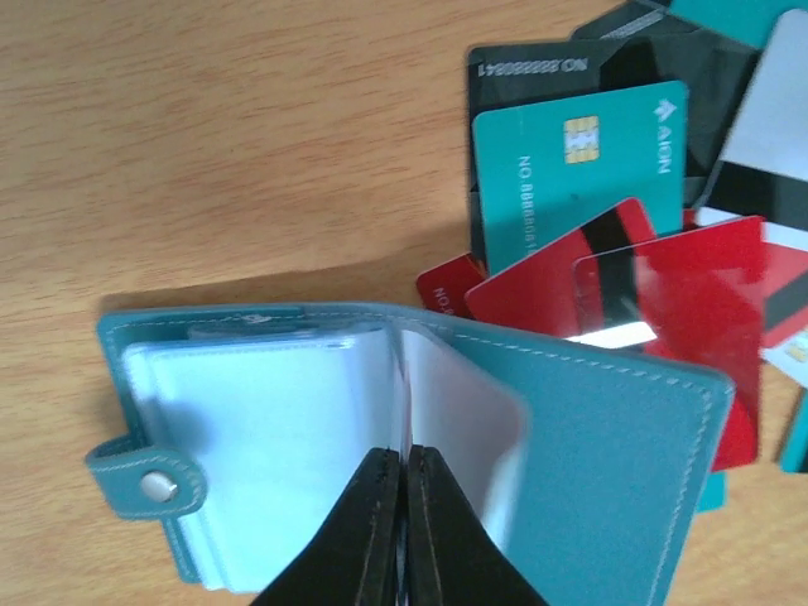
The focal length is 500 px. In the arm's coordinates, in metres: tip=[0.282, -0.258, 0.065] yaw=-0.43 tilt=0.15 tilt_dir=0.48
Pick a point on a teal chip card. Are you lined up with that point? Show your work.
Teal chip card: at (559, 160)
Spot straight below the gripper: (390, 376)
Gap right in the image ≈ 0.045 m
Gap up in the image ≈ 0.056 m
Image right, in the arm's axes = (cos(yaw), sin(yaw)) = (cos(-0.43), sin(-0.43)) = (0.909, -0.417)
Image up, in the arm's axes = (-sin(yaw), cos(yaw)) = (0.417, 0.909)
Move = gap right · image right + gap up · image up = 0.045 · (0.909, -0.417) + 0.056 · (0.417, 0.909) = (0.064, 0.032) m
Target = tip + move = (0.282, -0.258) + (0.064, 0.032) = (0.346, -0.226) m
Distance to move = √(0.064² + 0.032²) = 0.072 m
Lined up (within 0.02 m)? 0.072 ≥ 0.02, so no
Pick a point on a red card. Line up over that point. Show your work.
Red card: at (528, 297)
Spot straight below the gripper: (390, 376)
Gap right in the image ≈ 0.040 m
Gap up in the image ≈ 0.018 m
Image right, in the arm's axes = (cos(yaw), sin(yaw)) = (cos(-0.43), sin(-0.43)) = (0.909, -0.417)
Image up, in the arm's axes = (-sin(yaw), cos(yaw)) = (0.417, 0.909)
Move = gap right · image right + gap up · image up = 0.040 · (0.909, -0.417) + 0.018 · (0.417, 0.909) = (0.044, 0.000) m
Target = tip + move = (0.282, -0.258) + (0.044, 0.000) = (0.326, -0.258) m
Distance to move = √(0.044² + 0.000²) = 0.044 m
Already lined up (within 0.02 m)? 0.044 ≥ 0.02, so no
